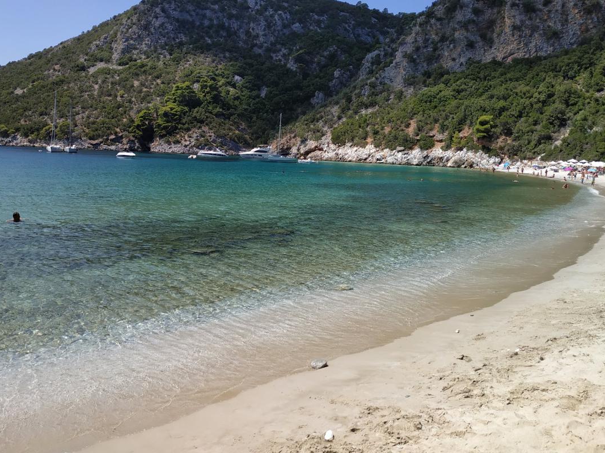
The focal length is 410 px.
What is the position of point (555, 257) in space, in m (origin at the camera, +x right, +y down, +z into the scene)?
(8.58, 1.05, 13.85)

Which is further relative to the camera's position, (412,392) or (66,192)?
(66,192)

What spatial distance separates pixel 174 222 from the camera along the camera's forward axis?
62.8 ft

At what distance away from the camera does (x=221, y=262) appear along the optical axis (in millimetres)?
12736

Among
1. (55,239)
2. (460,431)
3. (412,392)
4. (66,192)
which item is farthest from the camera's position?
(66,192)

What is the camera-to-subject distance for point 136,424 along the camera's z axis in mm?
5002

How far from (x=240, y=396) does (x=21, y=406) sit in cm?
282

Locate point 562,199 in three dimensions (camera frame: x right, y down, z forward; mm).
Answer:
(20580, -2184, 32330)

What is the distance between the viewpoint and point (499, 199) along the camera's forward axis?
107 feet

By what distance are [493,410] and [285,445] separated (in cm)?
243

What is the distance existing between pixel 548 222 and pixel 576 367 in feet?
59.2

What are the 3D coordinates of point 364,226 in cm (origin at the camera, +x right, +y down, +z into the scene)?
(300, 1, 1964)

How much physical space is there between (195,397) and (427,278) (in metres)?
7.71

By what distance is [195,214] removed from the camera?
856 inches

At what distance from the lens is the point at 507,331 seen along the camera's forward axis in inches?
295

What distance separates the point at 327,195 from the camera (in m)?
33.2

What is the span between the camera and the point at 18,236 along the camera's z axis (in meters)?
15.2

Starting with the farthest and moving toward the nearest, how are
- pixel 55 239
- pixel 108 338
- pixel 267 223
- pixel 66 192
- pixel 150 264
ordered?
pixel 66 192 > pixel 267 223 > pixel 55 239 > pixel 150 264 > pixel 108 338

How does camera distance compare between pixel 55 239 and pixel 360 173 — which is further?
pixel 360 173

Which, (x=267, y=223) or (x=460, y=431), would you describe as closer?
(x=460, y=431)

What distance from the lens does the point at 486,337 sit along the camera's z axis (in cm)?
727

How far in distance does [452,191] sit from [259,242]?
90.1ft

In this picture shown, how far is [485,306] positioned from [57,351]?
8604 mm
